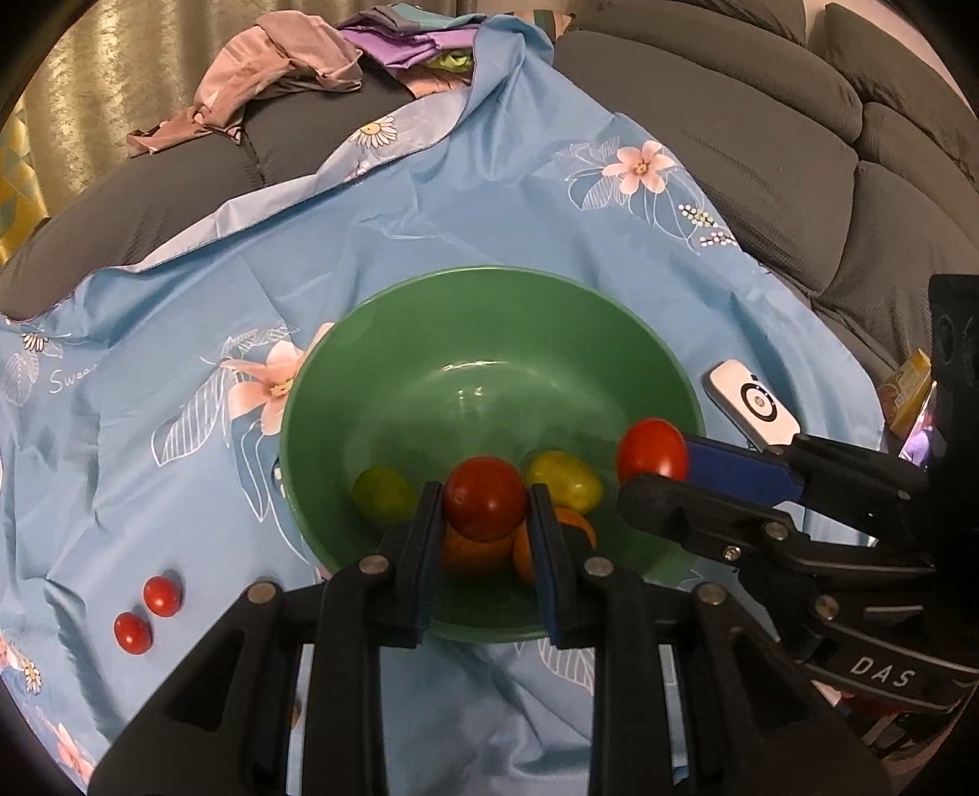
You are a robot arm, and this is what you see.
### For a two-finger grasp, how wide is the red tomato seen at [484, 490]?
roughly 2.4 centimeters

### How far does the camera sit from the red tomato seen at [484, 490]?
roughly 10.5 centimeters

